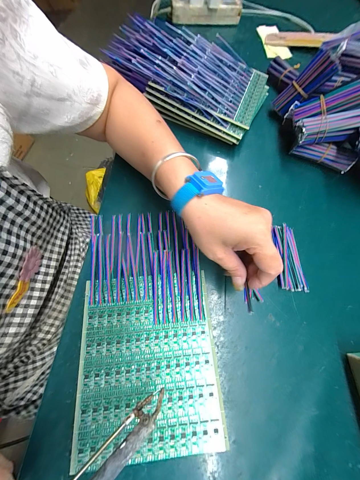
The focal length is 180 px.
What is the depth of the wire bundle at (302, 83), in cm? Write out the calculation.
Opposite edges: (274, 110), (333, 56)
Physical size ≈ 15.2 cm
Size in pixels = sqrt((333 - 274)^2 + (110 - 56)^2) = 80 px
Distance = focal length * physical size / size in pixels = 180 * 15.2 / 80 = 34.2 cm
